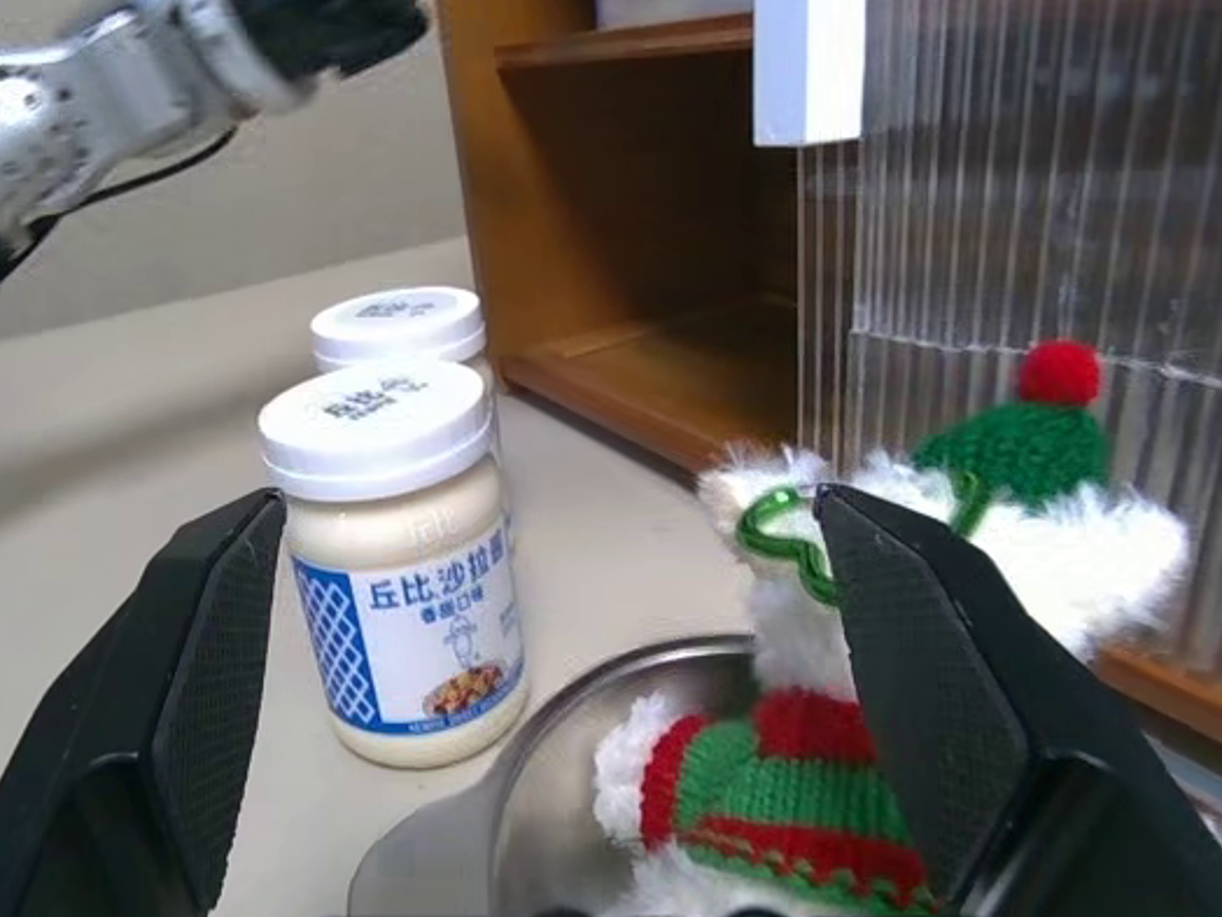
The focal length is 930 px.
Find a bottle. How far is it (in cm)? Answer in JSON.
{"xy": [383, 467], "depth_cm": 21.4}
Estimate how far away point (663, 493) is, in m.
0.372
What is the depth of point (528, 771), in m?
0.191
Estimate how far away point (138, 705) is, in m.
0.072
